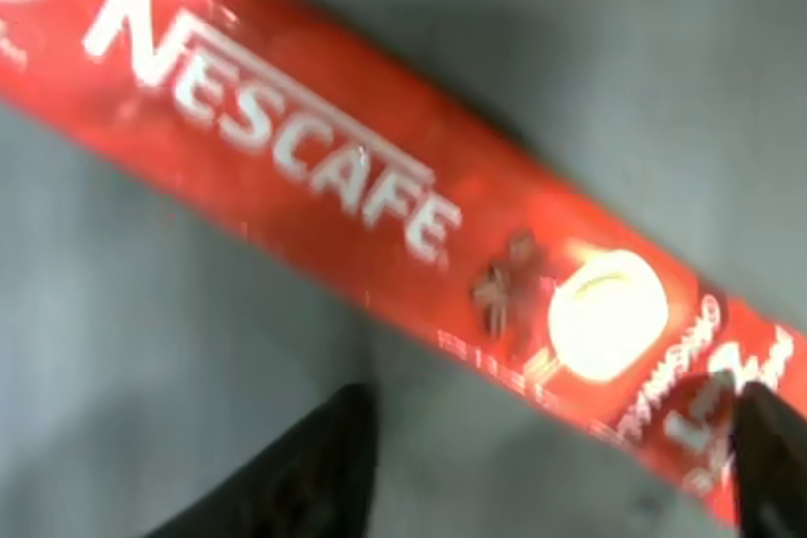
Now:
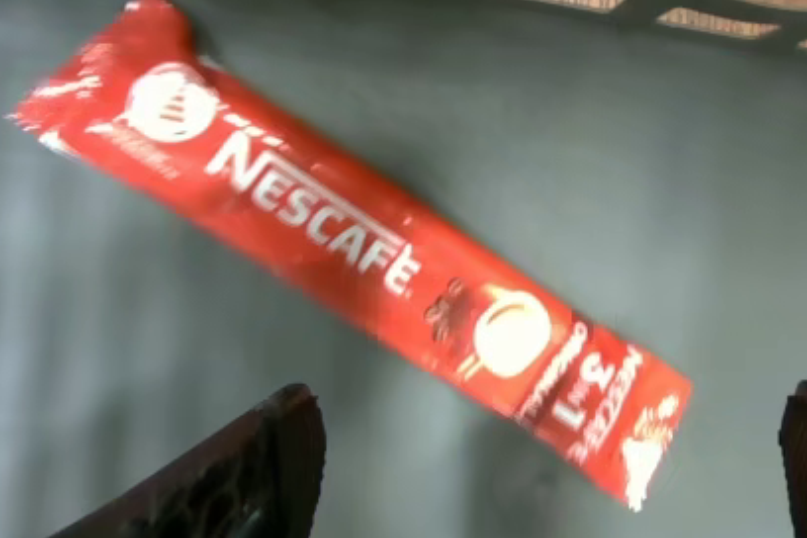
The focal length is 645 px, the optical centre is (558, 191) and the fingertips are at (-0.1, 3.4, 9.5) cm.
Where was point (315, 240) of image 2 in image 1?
[288, 172]
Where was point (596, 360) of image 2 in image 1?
[731, 354]
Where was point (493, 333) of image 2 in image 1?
[575, 315]
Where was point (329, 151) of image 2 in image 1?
[293, 12]
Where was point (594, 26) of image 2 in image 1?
out of view
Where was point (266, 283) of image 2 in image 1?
[221, 244]
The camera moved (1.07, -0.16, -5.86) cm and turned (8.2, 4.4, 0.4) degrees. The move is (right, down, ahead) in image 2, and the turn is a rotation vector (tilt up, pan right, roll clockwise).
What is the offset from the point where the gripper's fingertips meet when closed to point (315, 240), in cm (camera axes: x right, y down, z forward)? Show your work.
In image 1: (288, 172)
Lens distortion: small
With the camera's turn undone = (288, 172) rotated by (-8.2, -4.4, -0.4) degrees = (226, 268)
Shift in x = 226 - 315 = -89 px
Pixels from centre = 226 - 558 = -332 px
Depth = (focal length * move right - pixels from centre * move ahead) / shift = (645 * 1.07 - (-332) * (-5.86)) / (-89) = (690.15 - 1945.52) / (-89) = -1255.37 / (-89) = 14.1 cm
Right of the camera = (x - centre x) * depth / focal length = (315 - 558) * 14.1 / 645 = -5.3 cm
Down from the camera = (y - centre y) * depth / focal length = (240 - 191) * 14.1 / 645 = 1.1 cm
Offset = (right, down, depth) - fingertips = (-5.3, 1.1, 14.1) - (-0.1, 3.4, 9.5) = (-5.2, -2.3, 4.6) cm
If I closed now, would that point be between the fingertips? no
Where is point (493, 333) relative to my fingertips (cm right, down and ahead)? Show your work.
In image 1: (575, 315)
Lens distortion: small
With the camera's turn undone = (575, 315) rotated by (-8.2, -4.4, -0.4) degrees = (526, 414)
Shift in y = 414 - 333 = 81 px
Pixels from centre = 414 - 191 = 223 px
Depth = (focal length * move down - pixels from centre * move ahead) / shift = (645 * (-0.16) - 223 * (-5.86)) / 81 = (-103.2 - (-1306.78)) / 81 = 1203.58 / 81 = 14.9 cm
Right of the camera = (x - centre x) * depth / focal length = (493 - 558) * 14.9 / 645 = -1.5 cm
Down from the camera = (y - centre y) * depth / focal length = (333 - 191) * 14.9 / 645 = 3.3 cm
Offset = (right, down, depth) - fingertips = (-1.5, 3.3, 14.9) - (-0.1, 3.4, 9.5) = (-1.4, -0.1, 5.4) cm
If I closed now, would that point be between the fingertips? no
